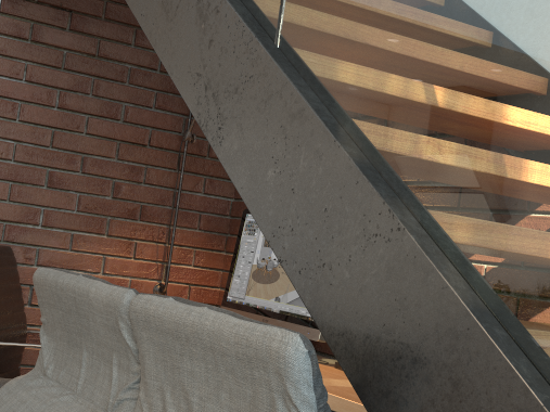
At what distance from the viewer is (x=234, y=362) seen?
5.47ft

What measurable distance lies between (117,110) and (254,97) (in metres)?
2.20

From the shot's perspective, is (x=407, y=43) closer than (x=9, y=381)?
Yes

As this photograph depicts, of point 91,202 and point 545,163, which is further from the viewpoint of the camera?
point 91,202

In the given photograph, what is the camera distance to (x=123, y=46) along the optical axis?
13.5ft

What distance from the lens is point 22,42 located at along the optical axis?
3.88 m

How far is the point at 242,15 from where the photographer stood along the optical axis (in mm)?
2136

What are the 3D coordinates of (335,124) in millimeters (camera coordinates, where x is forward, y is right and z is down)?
(1821, 113, -154)

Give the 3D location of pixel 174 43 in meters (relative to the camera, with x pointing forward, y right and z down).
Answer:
(2.39, -0.25, -0.40)

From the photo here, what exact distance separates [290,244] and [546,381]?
618 mm

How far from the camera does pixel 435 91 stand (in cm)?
162

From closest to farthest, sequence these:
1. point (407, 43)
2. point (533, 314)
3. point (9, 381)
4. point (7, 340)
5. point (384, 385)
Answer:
point (533, 314), point (384, 385), point (407, 43), point (9, 381), point (7, 340)

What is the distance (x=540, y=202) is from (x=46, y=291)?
1475 mm

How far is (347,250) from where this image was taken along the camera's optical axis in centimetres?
168

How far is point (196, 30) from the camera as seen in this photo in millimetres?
2295

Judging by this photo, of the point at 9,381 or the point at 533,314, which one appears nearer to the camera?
the point at 533,314

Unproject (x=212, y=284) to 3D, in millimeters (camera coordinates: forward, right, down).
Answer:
(4398, -289, 360)

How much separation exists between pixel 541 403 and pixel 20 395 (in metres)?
1.53

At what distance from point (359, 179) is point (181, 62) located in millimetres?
815

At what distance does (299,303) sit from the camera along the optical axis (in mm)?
3559

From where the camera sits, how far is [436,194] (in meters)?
1.58

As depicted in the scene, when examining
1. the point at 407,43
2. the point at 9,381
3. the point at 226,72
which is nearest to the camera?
the point at 407,43

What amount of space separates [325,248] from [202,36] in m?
0.76
